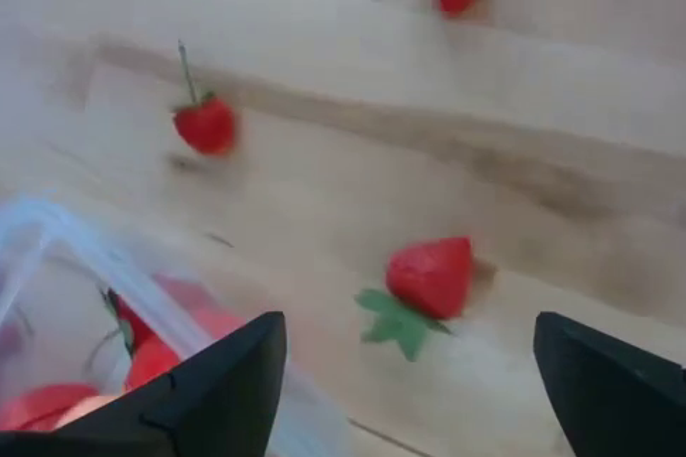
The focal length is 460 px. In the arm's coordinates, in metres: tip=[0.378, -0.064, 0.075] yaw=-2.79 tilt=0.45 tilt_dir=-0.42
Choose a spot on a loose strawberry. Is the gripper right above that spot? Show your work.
Loose strawberry: at (433, 275)
Where the gripper would land: (464, 294)
Gap right in the picture ~ -0.011 m
Gap up in the picture ~ 0.008 m
Picture right, in the arm's axes = (cos(yaw), sin(yaw)) = (cos(-2.79), sin(-2.79)) = (-0.939, -0.344)
Picture up, in the arm's axes = (-sin(yaw), cos(yaw)) = (0.344, -0.939)
Move = gap right * picture right + gap up * picture up = -0.011 * (-0.939, -0.344) + 0.008 * (0.344, -0.939) = (0.013, -0.004) m
Target = tip + move = (0.378, -0.064) + (0.013, -0.004) = (0.391, -0.068) m
Length of the move = sqrt(0.013**2 + (-0.004)**2) = 0.014 m
Lined up (within 0.02 m)? 0.014 < 0.02, so yes
